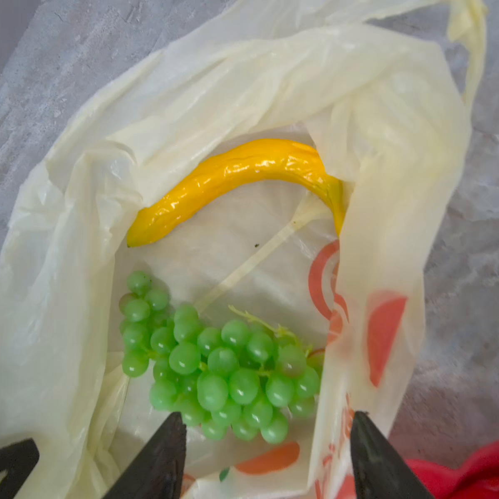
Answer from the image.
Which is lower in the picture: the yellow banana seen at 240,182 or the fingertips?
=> the fingertips
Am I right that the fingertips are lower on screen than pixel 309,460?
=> no
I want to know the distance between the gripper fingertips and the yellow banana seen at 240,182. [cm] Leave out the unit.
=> 18.2
